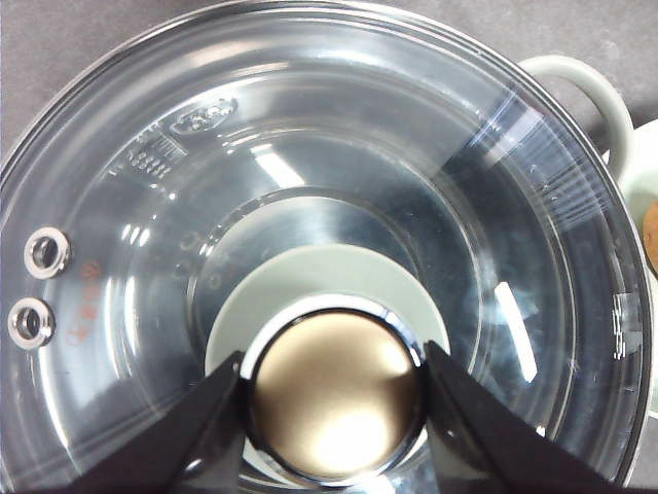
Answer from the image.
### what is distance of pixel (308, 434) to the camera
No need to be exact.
0.08 m or so.

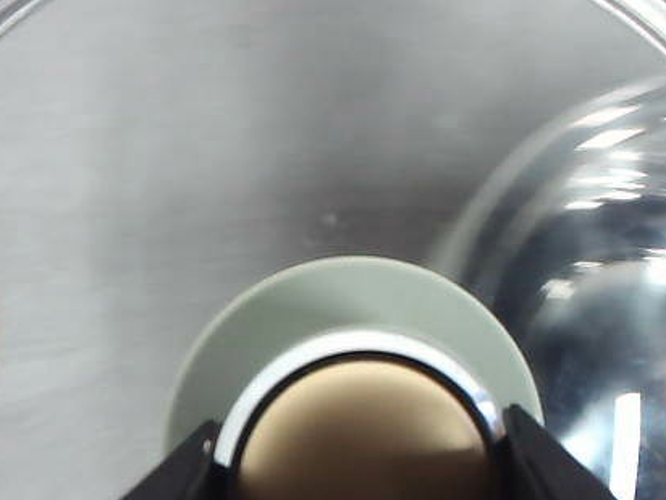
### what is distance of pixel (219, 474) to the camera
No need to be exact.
0.11 m or so.

